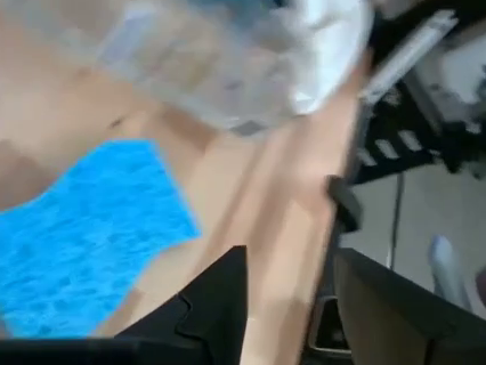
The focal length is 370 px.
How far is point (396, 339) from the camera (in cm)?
6.9
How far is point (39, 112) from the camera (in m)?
0.184
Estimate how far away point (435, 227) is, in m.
2.953
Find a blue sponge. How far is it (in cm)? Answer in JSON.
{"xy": [53, 254], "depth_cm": 15.6}
